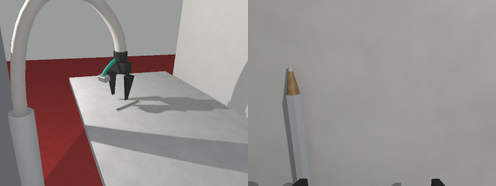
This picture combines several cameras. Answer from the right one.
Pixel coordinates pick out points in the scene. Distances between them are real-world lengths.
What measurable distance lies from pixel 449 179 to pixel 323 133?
0.333ft

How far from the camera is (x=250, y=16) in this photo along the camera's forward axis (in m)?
0.12

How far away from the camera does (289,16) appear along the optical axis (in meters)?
0.11

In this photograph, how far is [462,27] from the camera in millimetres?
106

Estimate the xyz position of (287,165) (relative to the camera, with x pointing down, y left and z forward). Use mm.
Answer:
(56, 65, 136)

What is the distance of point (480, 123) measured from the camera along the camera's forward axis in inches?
4.63

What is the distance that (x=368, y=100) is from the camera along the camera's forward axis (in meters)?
0.12

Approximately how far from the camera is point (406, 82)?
4.57 inches

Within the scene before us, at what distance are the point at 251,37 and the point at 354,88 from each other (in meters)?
0.07

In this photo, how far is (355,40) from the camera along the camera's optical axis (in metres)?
0.11

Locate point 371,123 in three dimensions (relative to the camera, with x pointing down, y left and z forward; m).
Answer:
(0.022, 0.000, 0.124)

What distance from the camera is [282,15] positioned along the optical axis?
114mm

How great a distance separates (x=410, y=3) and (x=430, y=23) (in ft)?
0.06

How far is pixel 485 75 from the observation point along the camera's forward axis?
0.11 meters

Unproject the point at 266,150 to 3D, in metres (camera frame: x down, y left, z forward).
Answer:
(0.044, 0.079, 0.135)

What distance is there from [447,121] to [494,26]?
0.218ft

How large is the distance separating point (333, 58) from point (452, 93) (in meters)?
0.08
